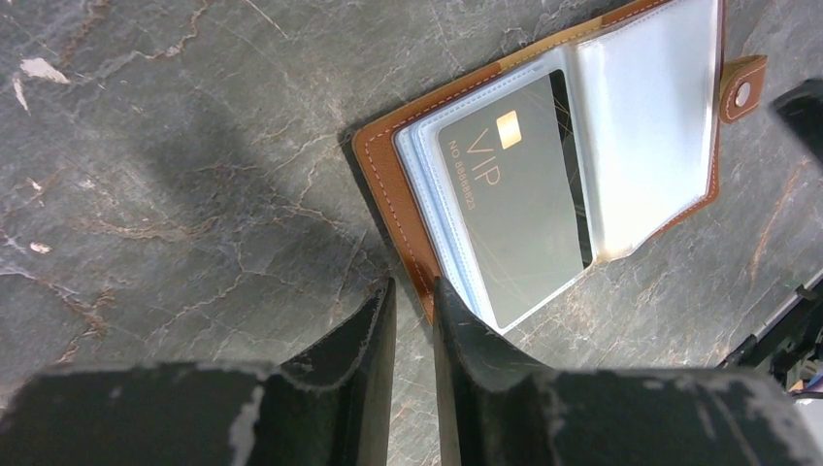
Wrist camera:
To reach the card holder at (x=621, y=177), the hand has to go right.
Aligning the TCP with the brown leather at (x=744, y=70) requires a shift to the right.
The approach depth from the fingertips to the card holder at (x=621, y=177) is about 42 mm.
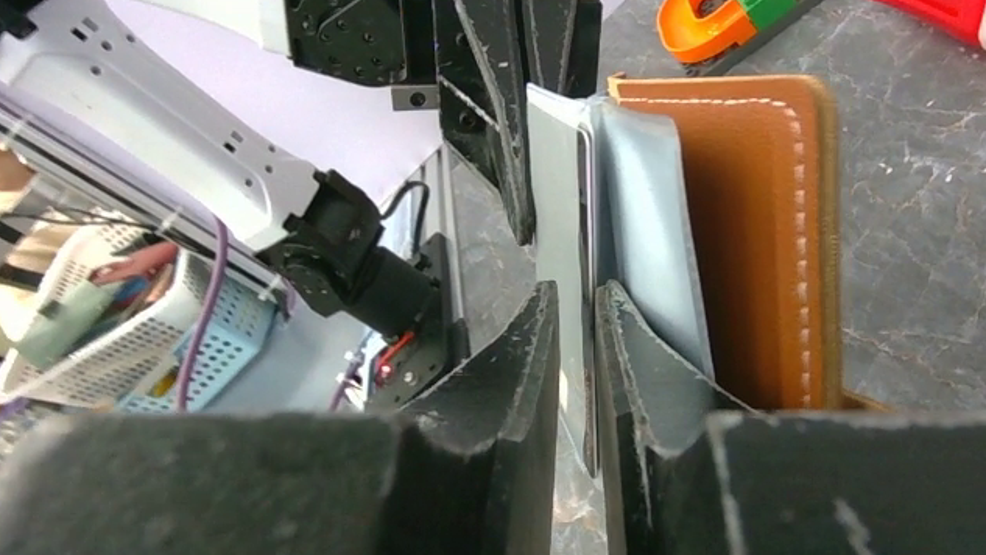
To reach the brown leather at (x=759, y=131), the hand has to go right.
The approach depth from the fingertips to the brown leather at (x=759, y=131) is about 5 mm.
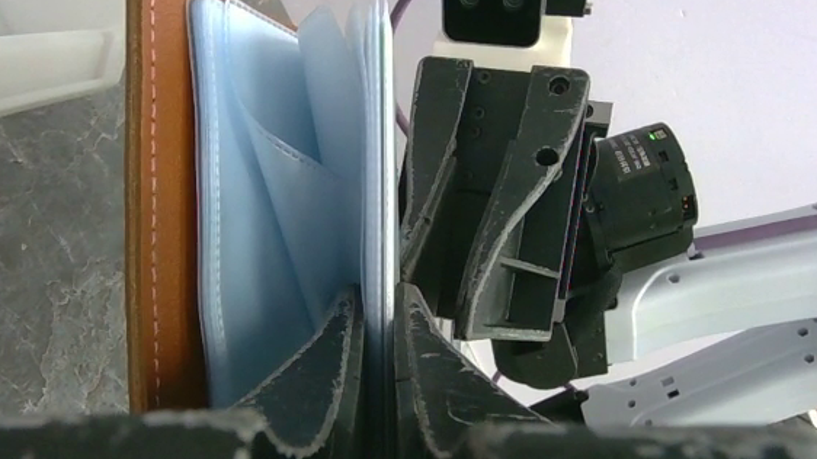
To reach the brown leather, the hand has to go left.
